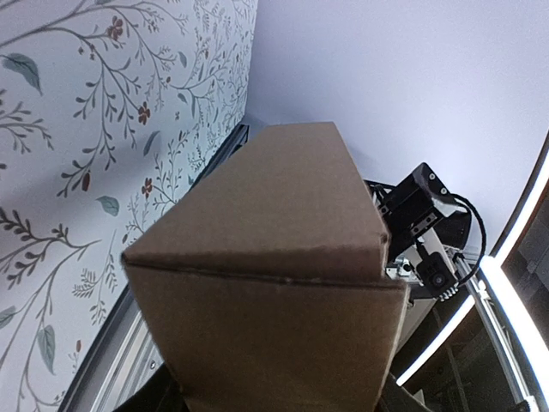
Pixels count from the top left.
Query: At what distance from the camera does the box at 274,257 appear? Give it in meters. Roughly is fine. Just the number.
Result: 0.05
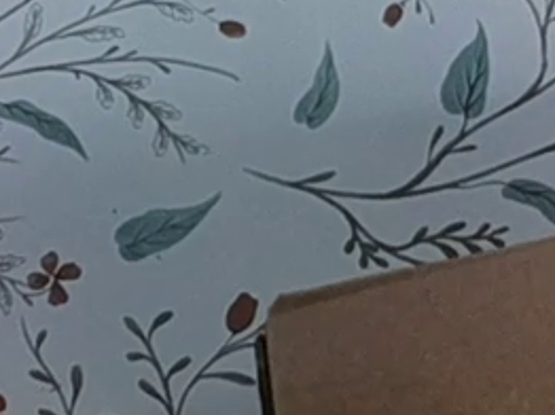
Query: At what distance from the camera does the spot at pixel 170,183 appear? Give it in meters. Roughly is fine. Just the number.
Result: 0.20
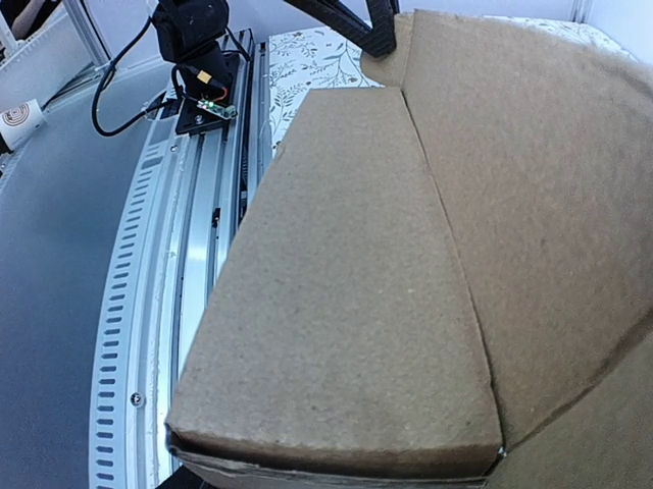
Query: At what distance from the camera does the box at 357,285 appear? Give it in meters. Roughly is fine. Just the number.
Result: 0.07
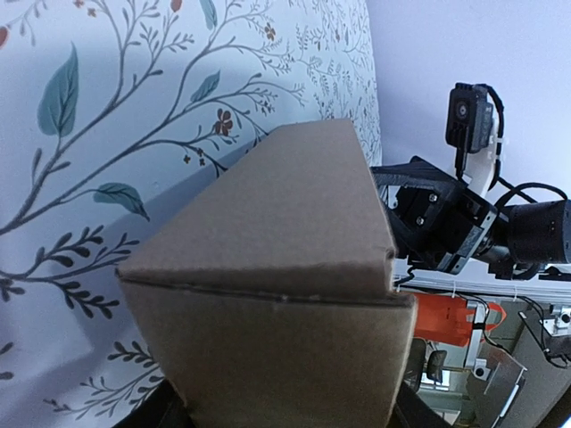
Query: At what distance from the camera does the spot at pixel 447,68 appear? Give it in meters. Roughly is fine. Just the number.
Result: 0.53
